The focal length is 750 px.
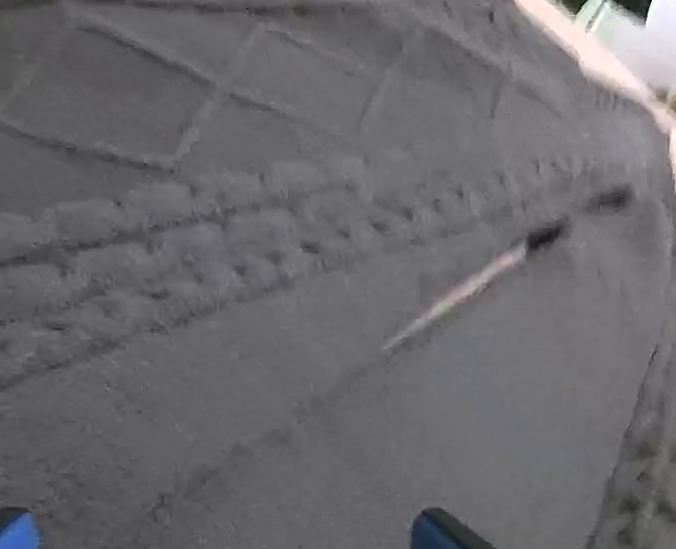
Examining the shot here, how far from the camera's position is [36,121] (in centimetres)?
23.8

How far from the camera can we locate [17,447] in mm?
161

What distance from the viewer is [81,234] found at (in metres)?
0.21

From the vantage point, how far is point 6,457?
157mm
